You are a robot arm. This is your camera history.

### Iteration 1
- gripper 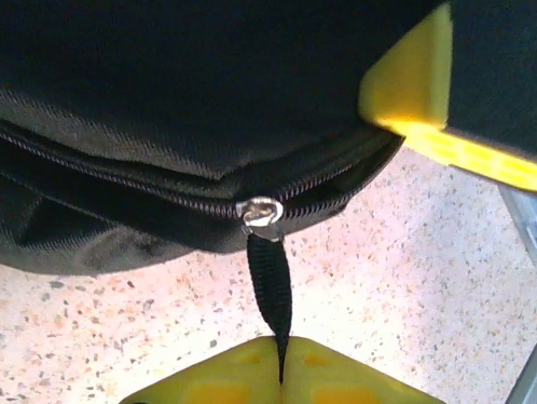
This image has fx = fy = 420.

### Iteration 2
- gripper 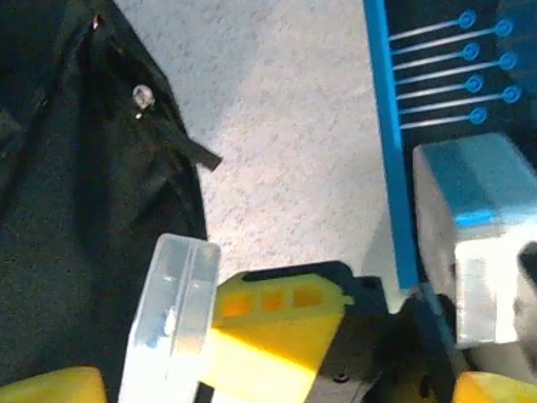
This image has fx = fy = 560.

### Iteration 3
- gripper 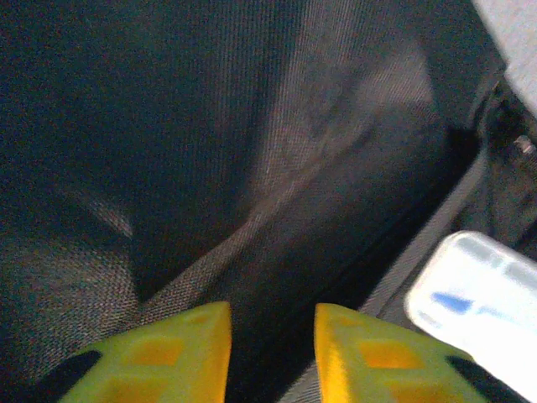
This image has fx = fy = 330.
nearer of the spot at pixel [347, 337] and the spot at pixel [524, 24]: spot at pixel [347, 337]
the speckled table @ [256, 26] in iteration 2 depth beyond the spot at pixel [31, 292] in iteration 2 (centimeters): 22.6
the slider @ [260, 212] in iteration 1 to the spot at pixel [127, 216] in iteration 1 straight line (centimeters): 4.1
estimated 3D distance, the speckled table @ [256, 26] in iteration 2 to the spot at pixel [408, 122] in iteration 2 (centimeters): 29.8
